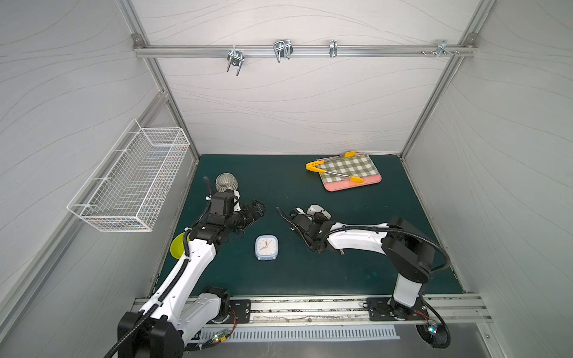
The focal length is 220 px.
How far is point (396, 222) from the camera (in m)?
0.516
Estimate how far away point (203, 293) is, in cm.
63.8
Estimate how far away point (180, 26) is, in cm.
78.2
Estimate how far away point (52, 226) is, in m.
0.521
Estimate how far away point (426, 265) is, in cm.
47.2
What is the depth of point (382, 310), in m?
0.750
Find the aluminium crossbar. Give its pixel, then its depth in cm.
(287, 49), 75.8 cm
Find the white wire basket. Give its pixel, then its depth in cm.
(129, 188), 69.6 cm
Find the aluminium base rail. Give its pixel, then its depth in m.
(450, 309), 0.772 m
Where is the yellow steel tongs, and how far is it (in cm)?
(311, 166), 115.6 cm
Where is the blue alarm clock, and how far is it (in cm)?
(267, 246), 86.6 cm
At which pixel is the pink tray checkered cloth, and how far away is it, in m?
(340, 172), 1.154 m
